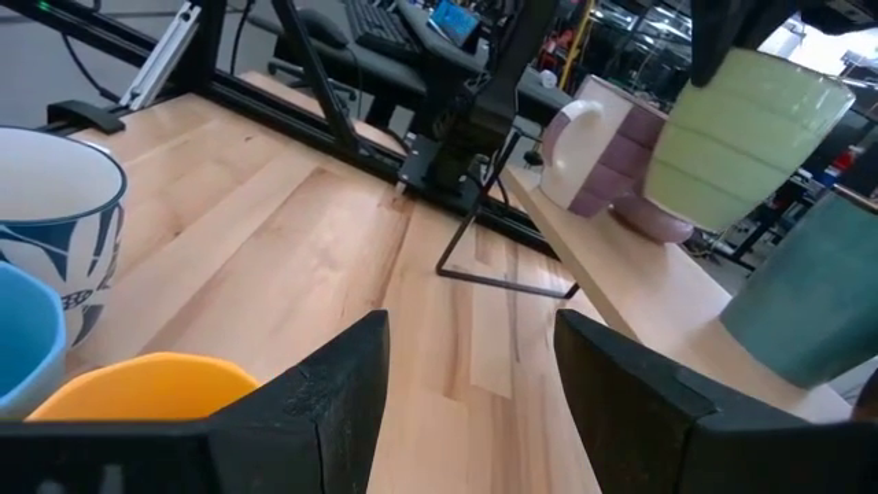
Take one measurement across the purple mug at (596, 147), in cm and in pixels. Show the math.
Actual size ≈ 10.3 cm
Endpoints: (564, 207), (626, 93)
Size in pixels = sqrt((626 - 564)^2 + (207 - 93)^2) = 130 px
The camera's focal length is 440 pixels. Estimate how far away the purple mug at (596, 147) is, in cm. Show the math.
Distance from the camera = focal length * actual size / size in pixels = 440 * 10.3 / 130 = 34.9 cm
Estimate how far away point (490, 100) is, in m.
0.549
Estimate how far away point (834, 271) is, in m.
0.288
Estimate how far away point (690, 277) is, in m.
0.395
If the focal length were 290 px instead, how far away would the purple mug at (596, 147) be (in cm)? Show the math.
Distance from the camera = focal length * actual size / size in pixels = 290 * 10.3 / 130 = 23.0 cm
